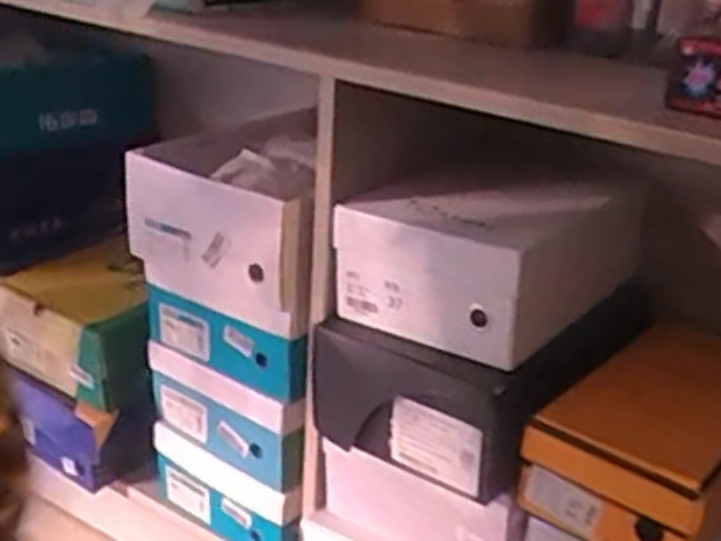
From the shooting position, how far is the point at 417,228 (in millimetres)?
878

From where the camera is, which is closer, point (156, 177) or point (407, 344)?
point (407, 344)

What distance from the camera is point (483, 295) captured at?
2.768 ft

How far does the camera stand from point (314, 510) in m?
1.045

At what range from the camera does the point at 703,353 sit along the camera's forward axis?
3.156 ft

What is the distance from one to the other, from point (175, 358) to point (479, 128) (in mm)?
451

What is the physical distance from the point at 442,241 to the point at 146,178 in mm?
357

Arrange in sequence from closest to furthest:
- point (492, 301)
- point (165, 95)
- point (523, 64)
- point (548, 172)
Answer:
point (492, 301), point (523, 64), point (548, 172), point (165, 95)

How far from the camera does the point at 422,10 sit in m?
1.045

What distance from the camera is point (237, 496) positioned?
1.131 m

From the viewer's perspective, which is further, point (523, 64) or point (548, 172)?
point (548, 172)

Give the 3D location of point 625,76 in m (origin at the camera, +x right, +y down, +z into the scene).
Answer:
(0.238, -0.175, 0.849)

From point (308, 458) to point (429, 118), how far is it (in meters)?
0.418

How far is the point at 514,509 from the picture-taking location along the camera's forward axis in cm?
89.9

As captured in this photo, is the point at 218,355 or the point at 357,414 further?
the point at 218,355

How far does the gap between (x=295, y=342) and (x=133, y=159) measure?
0.273 metres

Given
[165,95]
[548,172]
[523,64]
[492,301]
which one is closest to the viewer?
[492,301]

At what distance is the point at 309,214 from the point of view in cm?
93.7

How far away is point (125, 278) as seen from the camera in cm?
135.5

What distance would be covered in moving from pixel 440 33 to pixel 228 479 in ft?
1.882

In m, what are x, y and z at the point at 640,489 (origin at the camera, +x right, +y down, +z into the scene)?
(0.236, 0.185, 0.791)

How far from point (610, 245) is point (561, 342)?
138 mm

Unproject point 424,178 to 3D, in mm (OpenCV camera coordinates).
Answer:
(78, -112, 1159)
